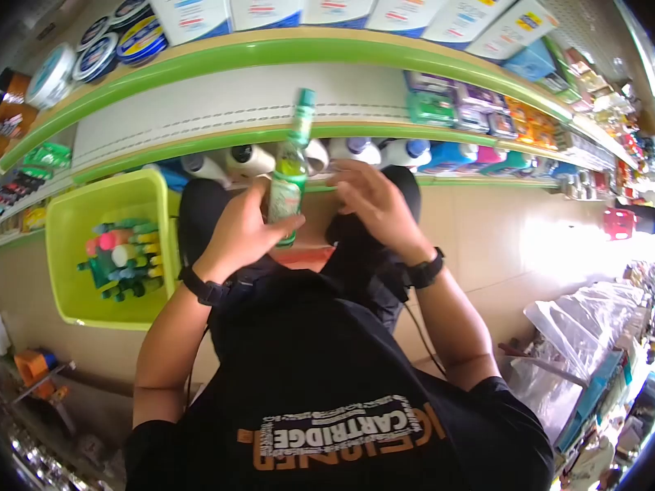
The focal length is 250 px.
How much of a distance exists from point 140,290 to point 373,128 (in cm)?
76.8

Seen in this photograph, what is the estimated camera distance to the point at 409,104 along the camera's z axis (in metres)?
0.49

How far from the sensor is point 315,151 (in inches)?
25.31

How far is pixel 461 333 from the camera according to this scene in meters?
0.33

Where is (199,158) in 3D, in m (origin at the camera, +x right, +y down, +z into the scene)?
(-0.363, -0.246, 0.621)

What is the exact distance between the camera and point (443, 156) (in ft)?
2.53

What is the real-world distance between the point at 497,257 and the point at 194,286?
1508mm

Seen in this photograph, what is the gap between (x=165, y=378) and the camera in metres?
0.25

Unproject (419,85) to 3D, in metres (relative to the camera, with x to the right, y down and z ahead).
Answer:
(0.210, -0.360, 0.456)

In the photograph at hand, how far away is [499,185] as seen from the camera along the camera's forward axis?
3.806 ft

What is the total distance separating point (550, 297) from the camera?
167.0 centimetres

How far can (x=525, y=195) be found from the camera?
128.5 centimetres

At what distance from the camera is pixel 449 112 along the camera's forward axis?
483mm

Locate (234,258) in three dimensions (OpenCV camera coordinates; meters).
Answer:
(-0.123, 0.017, 0.315)

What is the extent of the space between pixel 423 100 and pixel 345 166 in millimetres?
292
